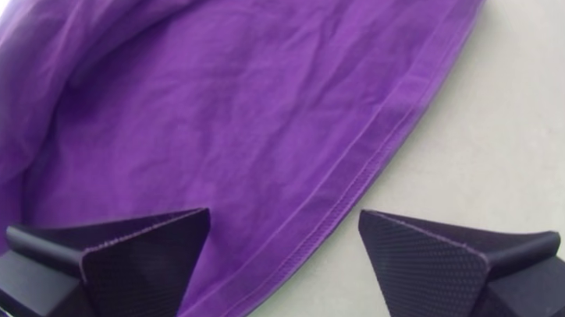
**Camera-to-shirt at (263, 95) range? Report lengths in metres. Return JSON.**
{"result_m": 0.124}

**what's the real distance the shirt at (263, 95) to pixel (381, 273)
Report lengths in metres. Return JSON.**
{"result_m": 0.094}

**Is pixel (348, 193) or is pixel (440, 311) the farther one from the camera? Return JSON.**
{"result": "pixel (348, 193)"}

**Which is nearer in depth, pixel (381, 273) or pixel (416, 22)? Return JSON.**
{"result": "pixel (381, 273)"}

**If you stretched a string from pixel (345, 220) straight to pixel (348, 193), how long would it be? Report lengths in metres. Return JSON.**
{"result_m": 0.015}

